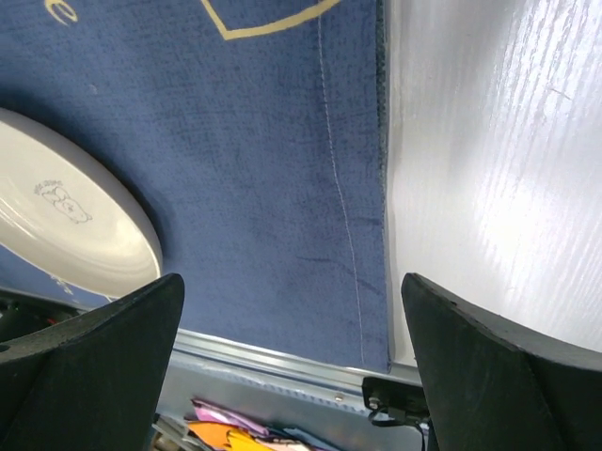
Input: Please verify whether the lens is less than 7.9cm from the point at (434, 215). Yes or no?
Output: No.
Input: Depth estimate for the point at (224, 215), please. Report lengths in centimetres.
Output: 24.7cm.
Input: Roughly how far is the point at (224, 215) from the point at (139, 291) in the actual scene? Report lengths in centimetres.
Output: 13.4cm.
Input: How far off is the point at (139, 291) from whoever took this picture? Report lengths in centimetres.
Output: 11.6cm.
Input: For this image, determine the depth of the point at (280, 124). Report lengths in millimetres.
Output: 180mm.
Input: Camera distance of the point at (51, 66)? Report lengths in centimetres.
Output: 19.8cm.
